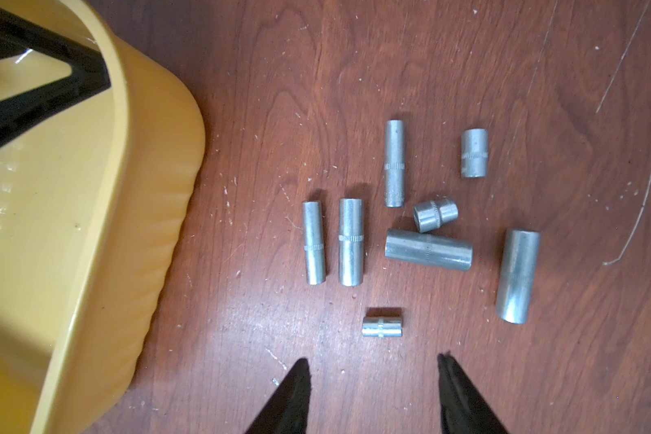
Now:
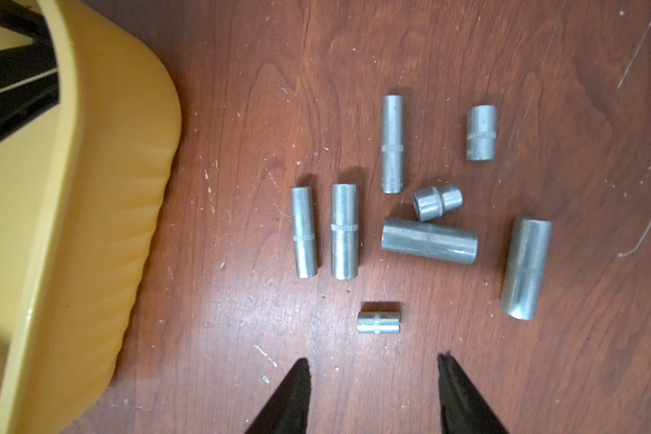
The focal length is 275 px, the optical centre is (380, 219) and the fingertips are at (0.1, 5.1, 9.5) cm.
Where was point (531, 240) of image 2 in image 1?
[521, 249]
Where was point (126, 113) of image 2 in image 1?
[161, 140]
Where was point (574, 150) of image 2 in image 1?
[559, 167]
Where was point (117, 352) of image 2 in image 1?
[138, 355]
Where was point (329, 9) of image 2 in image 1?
[338, 44]
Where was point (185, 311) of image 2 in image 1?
[202, 316]
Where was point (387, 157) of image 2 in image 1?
[390, 174]
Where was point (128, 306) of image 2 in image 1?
[150, 312]
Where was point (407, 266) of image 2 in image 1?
[408, 274]
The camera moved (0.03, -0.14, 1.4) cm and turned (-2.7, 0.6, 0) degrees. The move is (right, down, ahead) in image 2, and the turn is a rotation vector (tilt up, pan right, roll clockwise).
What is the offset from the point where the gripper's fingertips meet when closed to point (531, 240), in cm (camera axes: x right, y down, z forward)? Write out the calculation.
Match in image 1: (521, 249)
Lens distortion: small
With the camera's turn undone = (521, 249) rotated by (2.7, -0.6, 0) degrees = (517, 236)
Parallax in x = 517 - 531 = -14 px
Pixels from centre = 517 - 380 = 137 px
Depth = (focal length * move right - pixels from centre * move ahead) / parallax = (275 * 0.03 - 137 * 1.4) / (-14) = (8.25 - 191.8) / (-14) = -183.55 / (-14) = 13.1 cm
Right of the camera = (x - centre x) * depth / focal length = (531 - 380) * 13.1 / 275 = 7.2 cm
Down from the camera = (y - centre y) * depth / focal length = (240 - 219) * 13.1 / 275 = 1.0 cm
Offset = (right, down, depth) - fingertips = (7.2, 1.0, 13.1) - (0.1, 5.1, 9.5) = (7.1, -4.1, 3.6) cm
Between the fingers? no
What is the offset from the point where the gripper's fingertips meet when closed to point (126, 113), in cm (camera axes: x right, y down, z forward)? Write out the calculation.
Match in image 1: (161, 140)
Lens distortion: small
With the camera's turn undone = (161, 140) rotated by (2.7, -0.6, 0) degrees = (153, 125)
Parallax in x = 153 - 126 = 27 px
Pixels from centre = 153 - 380 = -227 px
Depth = (focal length * move right - pixels from centre * move ahead) / parallax = (275 * 0.03 - (-227) * 1.4) / 27 = (8.25 - (-317.8)) / 27 = 326.05 / 27 = 12.1 cm
Right of the camera: about -11.2 cm
Down from the camera: about -4.4 cm
Offset = (right, down, depth) - fingertips = (-11.2, -4.4, 12.1) - (0.1, 5.1, 9.5) = (-11.3, -9.5, 2.6) cm
Between the fingers? no
